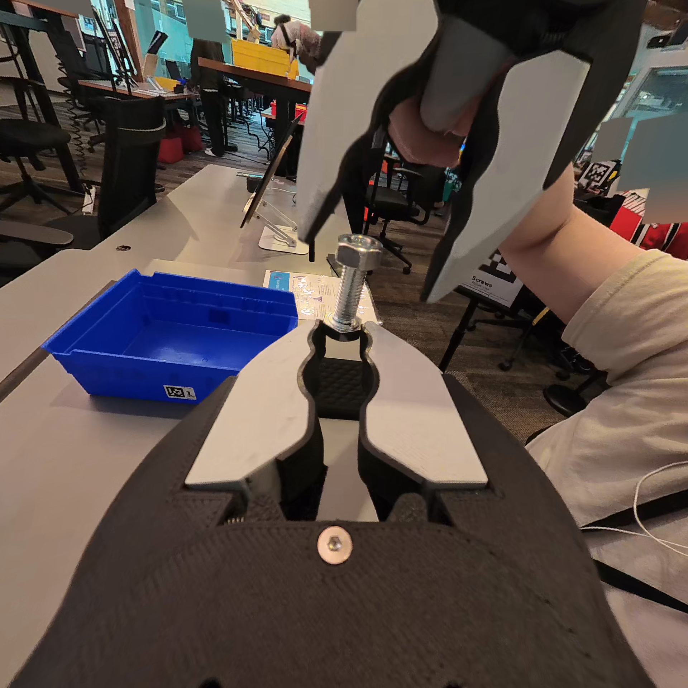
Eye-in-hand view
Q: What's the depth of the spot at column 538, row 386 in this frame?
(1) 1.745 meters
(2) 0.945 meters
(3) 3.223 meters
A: 1
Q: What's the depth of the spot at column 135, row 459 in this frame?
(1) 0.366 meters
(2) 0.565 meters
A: 1
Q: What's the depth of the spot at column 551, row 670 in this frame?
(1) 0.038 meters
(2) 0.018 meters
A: 1
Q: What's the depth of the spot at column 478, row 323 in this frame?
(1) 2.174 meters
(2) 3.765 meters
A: 1
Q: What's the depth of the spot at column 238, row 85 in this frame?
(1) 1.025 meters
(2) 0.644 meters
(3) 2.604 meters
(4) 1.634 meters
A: 4
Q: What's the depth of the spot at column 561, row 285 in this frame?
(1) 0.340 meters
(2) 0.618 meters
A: 1
